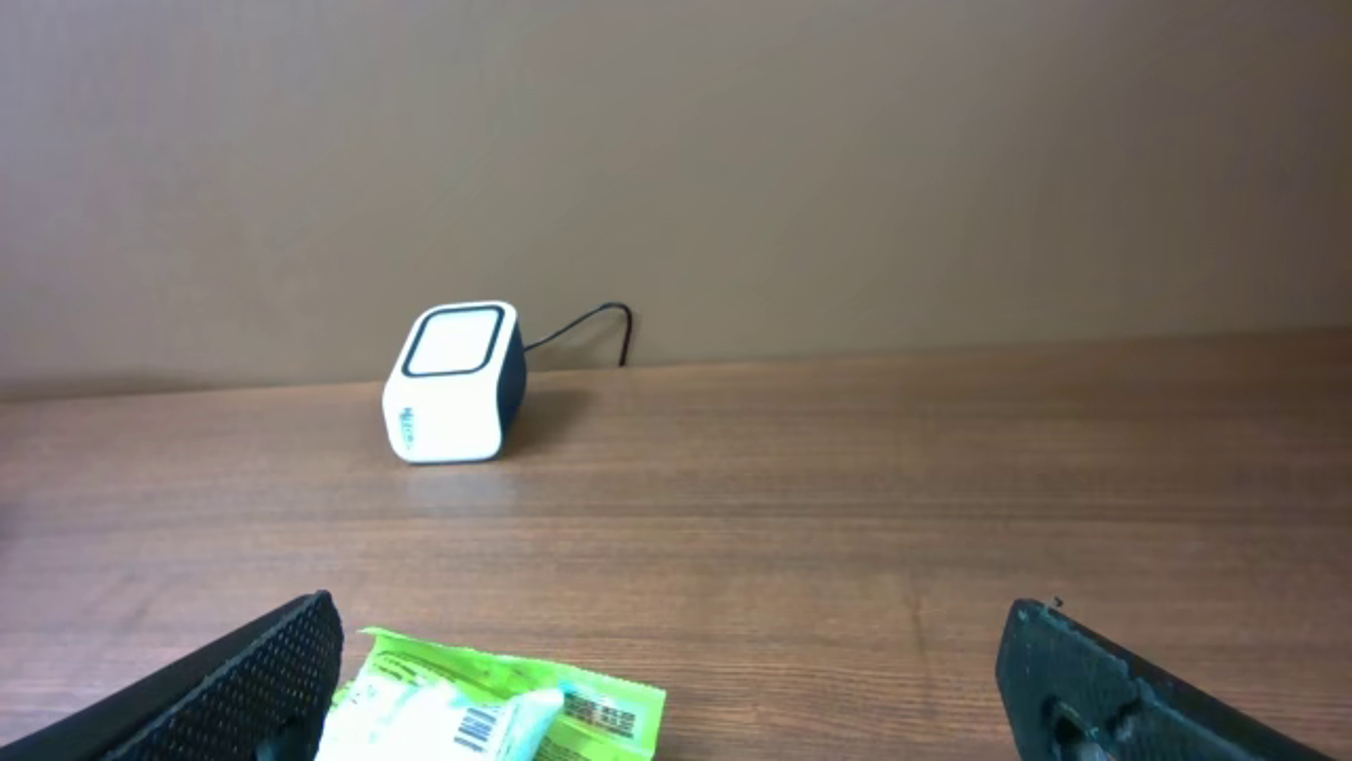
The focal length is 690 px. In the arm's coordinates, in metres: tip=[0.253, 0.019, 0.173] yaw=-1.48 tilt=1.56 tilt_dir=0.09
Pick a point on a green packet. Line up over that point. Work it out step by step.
Green packet: at (603, 730)
Going straight down, the gripper lands: below the image
Gap right in the image ~ -0.043 m
Gap up in the image ~ 0.110 m
Image right, in the arm's axes = (cos(yaw), sin(yaw)) = (cos(-1.48), sin(-1.48)) = (0.091, -0.996)
Image up, in the arm's axes = (-sin(yaw), cos(yaw)) = (0.996, 0.091)
Move = gap right * image right + gap up * image up = -0.043 * (0.091, -0.996) + 0.110 * (0.996, 0.091) = (0.106, 0.053) m
Goal = tip + move = (0.253, 0.019) + (0.106, 0.053) = (0.359, 0.072) m
Distance to move = sqrt(0.106**2 + 0.053**2) = 0.119 m
Lined up before moving (within 0.02 m)? 0.119 >= 0.02, so no
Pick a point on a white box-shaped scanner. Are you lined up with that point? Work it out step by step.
White box-shaped scanner: at (457, 377)
Going straight down, the gripper lands: below the image
Gap right in the image ~ -0.173 m
Gap up in the image ~ 0.383 m
Image right, in the arm's axes = (cos(yaw), sin(yaw)) = (cos(-1.48), sin(-1.48)) = (0.091, -0.996)
Image up, in the arm's axes = (-sin(yaw), cos(yaw)) = (0.996, 0.091)
Move = gap right * image right + gap up * image up = -0.173 * (0.091, -0.996) + 0.383 * (0.996, 0.091) = (0.366, 0.207) m
Goal = tip + move = (0.253, 0.019) + (0.366, 0.207) = (0.619, 0.226) m
Distance to move = sqrt(0.366**2 + 0.207**2) = 0.420 m
Lined up (within 0.02 m)? 0.420 >= 0.02, so no
